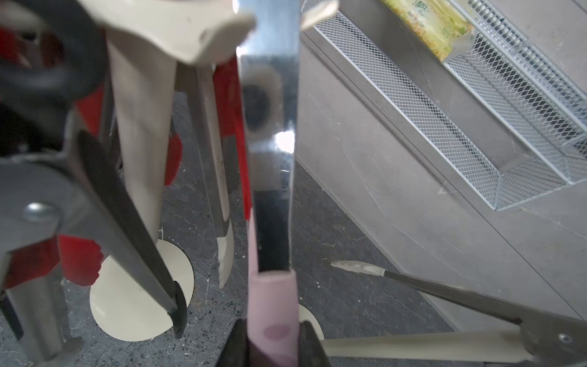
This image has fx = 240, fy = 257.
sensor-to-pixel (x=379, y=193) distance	60.3 centimetres
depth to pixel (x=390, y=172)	56.6 centimetres
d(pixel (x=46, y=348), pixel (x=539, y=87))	50.7 centimetres
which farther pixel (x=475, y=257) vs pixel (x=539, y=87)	pixel (x=475, y=257)
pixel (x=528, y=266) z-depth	50.5 centimetres
